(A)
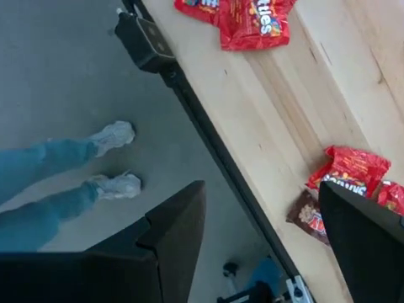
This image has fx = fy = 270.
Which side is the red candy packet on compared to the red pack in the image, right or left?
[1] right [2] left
2

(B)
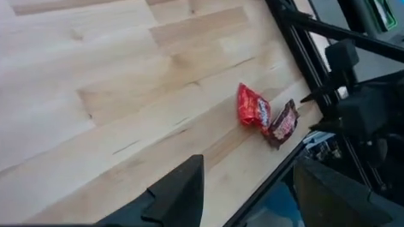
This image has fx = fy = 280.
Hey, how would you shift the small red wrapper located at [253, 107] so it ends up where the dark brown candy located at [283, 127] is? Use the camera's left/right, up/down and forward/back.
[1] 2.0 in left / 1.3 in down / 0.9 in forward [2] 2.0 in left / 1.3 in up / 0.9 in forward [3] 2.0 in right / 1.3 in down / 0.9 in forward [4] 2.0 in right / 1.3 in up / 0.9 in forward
3

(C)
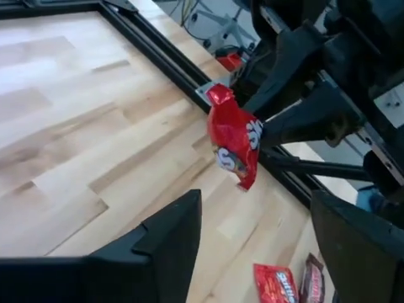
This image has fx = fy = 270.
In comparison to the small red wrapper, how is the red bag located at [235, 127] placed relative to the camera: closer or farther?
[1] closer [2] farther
1

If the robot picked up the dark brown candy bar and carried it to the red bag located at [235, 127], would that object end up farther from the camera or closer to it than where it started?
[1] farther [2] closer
2

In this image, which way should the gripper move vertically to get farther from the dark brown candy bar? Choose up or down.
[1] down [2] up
2

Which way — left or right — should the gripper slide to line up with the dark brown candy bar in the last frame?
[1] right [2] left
1

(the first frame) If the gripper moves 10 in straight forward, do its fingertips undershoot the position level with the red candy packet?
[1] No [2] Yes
1

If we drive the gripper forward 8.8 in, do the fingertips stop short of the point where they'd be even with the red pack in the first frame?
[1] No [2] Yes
1

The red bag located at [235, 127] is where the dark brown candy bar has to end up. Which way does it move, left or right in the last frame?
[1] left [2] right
1

